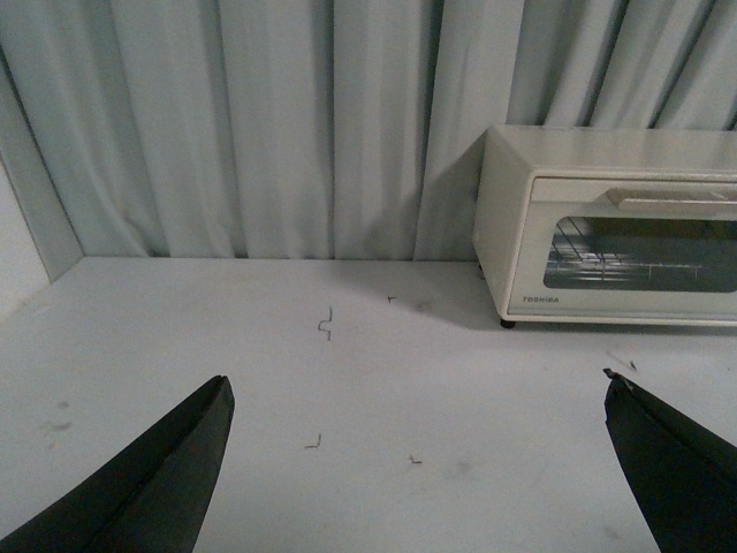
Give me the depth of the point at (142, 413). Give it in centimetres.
42.8 centimetres, roughly.
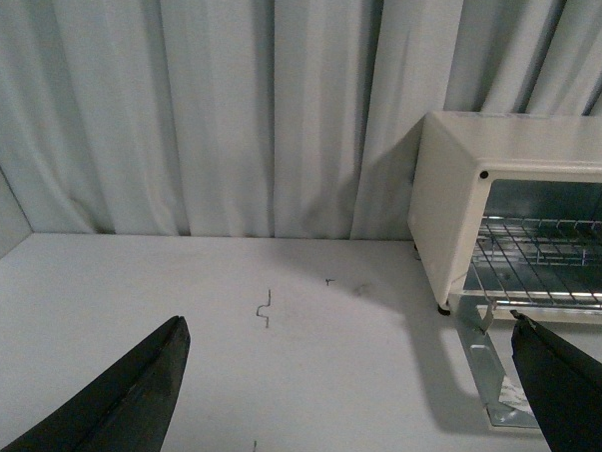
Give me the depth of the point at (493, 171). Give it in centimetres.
36.5 centimetres, roughly.
